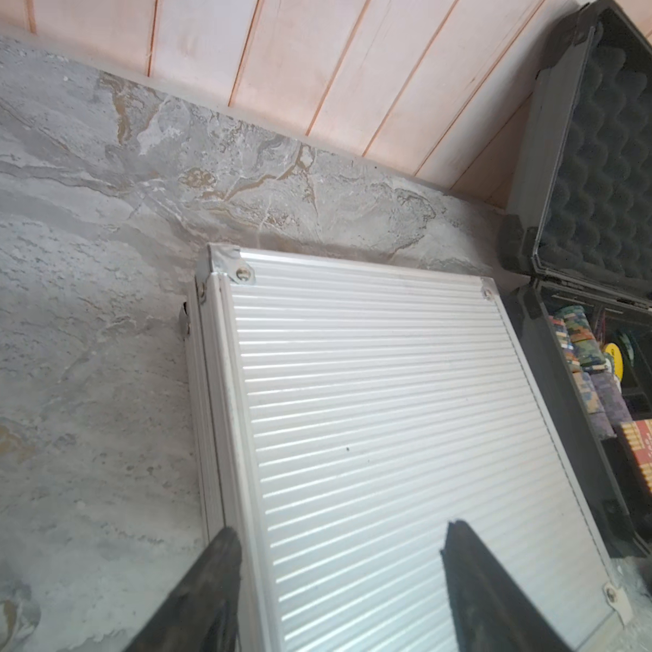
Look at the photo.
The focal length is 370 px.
the lid at pixel x=396, y=423 left-right relation to gripper: Right
the lid at pixel x=396, y=423 ahead of fingertips along the tool axis: 72 mm
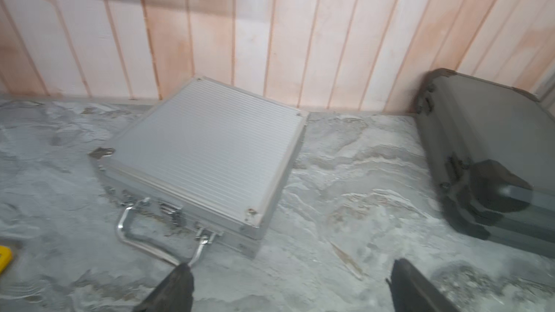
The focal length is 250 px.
the small silver case at pixel x=209, y=149 left-right relation to gripper: Left
the small silver case at pixel x=209, y=149 ahead of fingertips along the tool axis: 201 mm
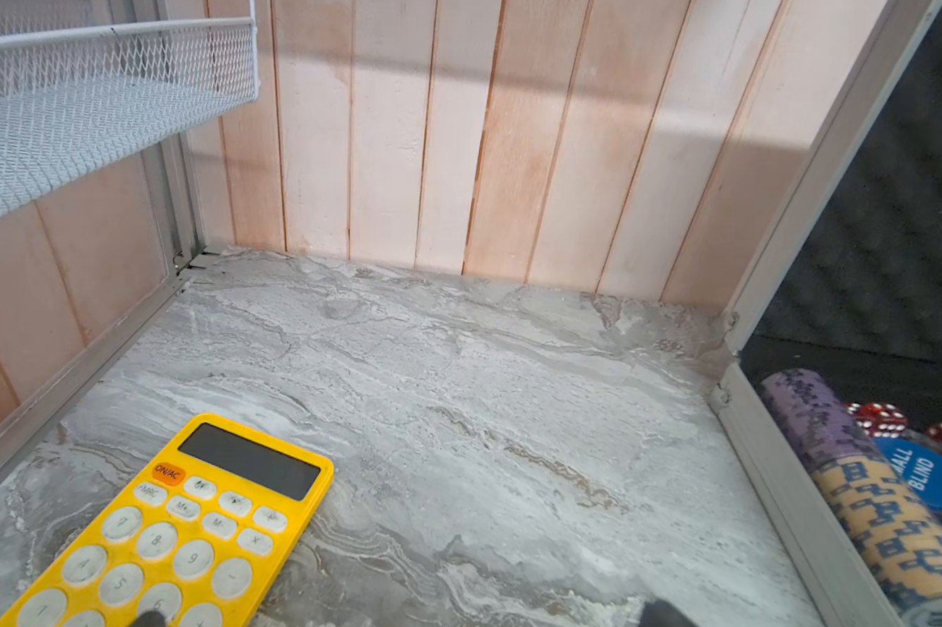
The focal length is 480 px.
the yellow calculator at pixel x=152, y=556 left-right relation to gripper: Left
the yellow calculator at pixel x=152, y=556 ahead of fingertips along the tool axis: 81 mm
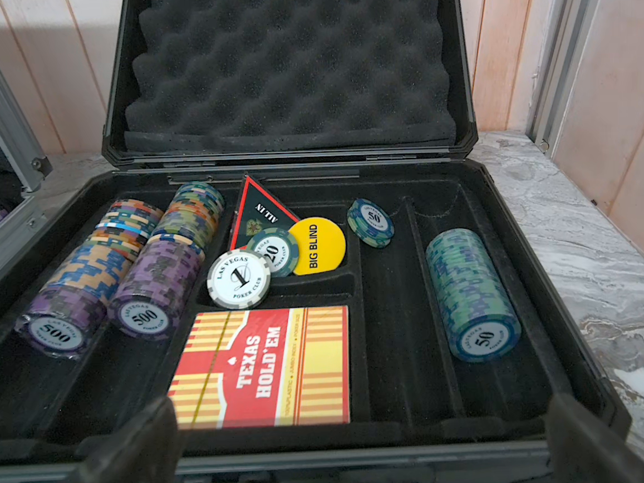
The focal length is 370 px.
the red-and-yellow card deck at pixel x=269, y=367 left-right relation to gripper: Left
the red-and-yellow card deck at pixel x=269, y=367 ahead of fingertips along the tool axis: 81 mm
